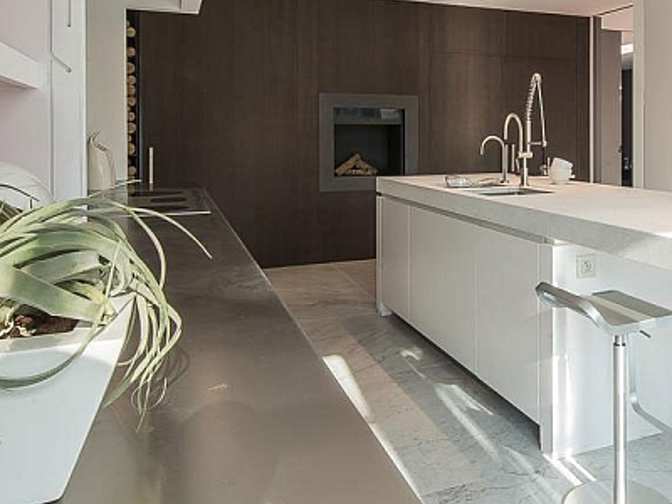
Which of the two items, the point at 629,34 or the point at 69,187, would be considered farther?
the point at 629,34

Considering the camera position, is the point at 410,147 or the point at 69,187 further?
the point at 410,147

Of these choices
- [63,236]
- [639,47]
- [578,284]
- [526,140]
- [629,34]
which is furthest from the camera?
[629,34]

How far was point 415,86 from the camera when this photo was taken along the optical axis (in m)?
6.20

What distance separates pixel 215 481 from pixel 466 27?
6242mm

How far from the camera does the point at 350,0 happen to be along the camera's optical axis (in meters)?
5.97

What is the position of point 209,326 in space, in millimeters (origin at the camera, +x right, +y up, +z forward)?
(-173, -102, 1101)

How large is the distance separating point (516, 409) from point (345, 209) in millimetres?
3628

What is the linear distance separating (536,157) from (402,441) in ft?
15.2

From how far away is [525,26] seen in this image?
638 centimetres

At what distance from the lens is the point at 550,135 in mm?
6478

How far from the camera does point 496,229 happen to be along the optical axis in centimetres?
272

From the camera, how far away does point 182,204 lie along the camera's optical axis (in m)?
3.23

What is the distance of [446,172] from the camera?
6394 millimetres

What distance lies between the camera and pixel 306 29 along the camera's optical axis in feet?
19.5

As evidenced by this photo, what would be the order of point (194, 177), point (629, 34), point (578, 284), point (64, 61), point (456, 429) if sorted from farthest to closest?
point (629, 34) → point (194, 177) → point (456, 429) → point (578, 284) → point (64, 61)

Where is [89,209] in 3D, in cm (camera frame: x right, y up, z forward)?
(-20, 4, 64)

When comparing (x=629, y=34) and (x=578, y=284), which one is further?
(x=629, y=34)

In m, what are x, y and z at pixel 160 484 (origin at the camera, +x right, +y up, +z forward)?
(-0.13, -0.17, 0.60)

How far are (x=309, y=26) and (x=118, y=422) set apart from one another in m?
5.61

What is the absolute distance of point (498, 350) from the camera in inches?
109

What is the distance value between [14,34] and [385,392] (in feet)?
6.94

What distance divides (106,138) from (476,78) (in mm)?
3339
